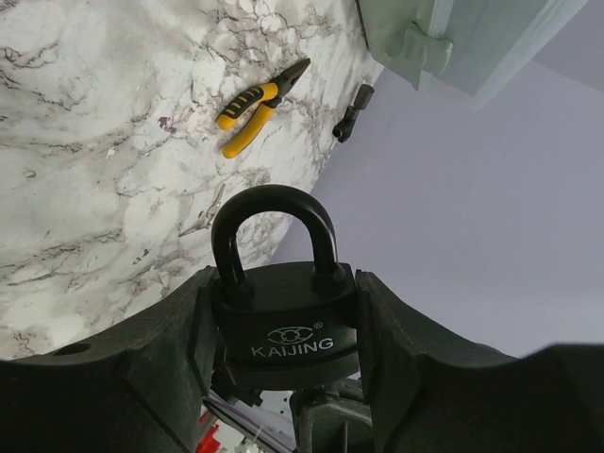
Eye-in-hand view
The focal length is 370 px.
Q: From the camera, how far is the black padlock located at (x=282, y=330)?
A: 13.0cm
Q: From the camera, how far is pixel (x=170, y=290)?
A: 44.6cm
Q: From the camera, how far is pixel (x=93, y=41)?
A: 18.7cm
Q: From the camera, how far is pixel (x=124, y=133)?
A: 24.0cm
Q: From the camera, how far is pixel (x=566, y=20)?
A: 30.8cm
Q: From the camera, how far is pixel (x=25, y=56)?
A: 16.3cm
